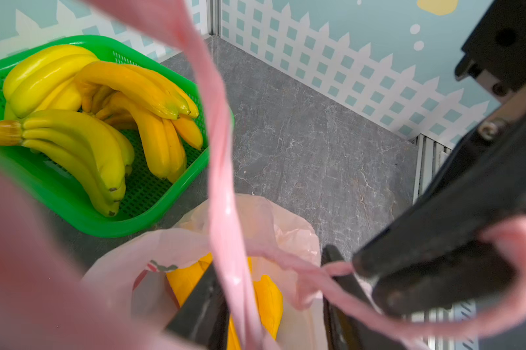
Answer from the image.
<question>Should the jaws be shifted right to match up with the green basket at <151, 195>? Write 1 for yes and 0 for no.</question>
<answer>0</answer>
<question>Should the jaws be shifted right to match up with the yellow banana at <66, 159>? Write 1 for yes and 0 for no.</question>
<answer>0</answer>
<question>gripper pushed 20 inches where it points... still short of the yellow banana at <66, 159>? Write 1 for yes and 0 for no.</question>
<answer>0</answer>
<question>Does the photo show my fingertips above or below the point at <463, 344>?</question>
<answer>Above.</answer>
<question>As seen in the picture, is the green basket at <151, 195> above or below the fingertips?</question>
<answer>Above.</answer>
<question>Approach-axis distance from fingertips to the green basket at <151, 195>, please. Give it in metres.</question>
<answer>Roughly 0.238 metres.</answer>
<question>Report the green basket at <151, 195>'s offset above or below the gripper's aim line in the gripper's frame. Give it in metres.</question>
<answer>Down: 0.149 metres.</answer>
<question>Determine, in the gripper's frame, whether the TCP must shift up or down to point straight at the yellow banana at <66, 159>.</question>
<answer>Down.</answer>
